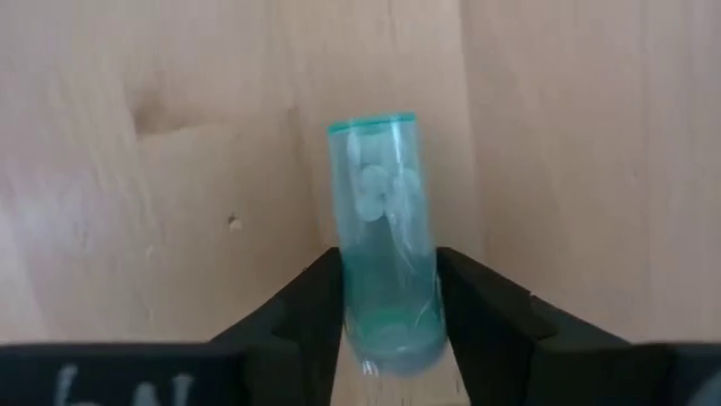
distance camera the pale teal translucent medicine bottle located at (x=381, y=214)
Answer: I'd estimate 8.3 centimeters.
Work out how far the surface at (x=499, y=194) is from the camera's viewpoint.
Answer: 9.3 centimeters from the camera.
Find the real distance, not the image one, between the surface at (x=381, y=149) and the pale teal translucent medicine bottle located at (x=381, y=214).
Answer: Estimated: 1.5 centimeters.
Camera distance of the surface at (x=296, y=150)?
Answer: That's 9.3 centimeters.
